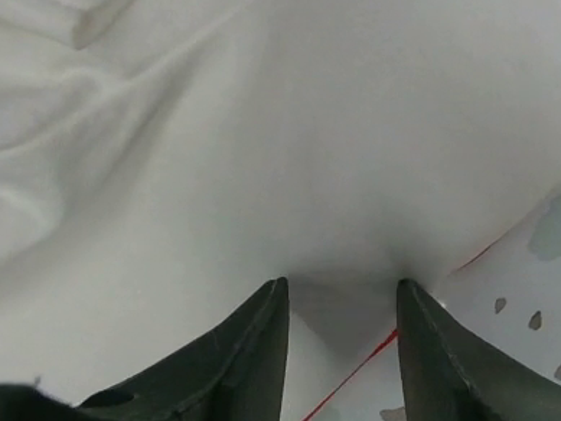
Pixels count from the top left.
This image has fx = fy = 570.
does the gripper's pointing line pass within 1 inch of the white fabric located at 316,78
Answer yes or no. no
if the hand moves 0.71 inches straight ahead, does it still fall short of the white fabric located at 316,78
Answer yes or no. yes
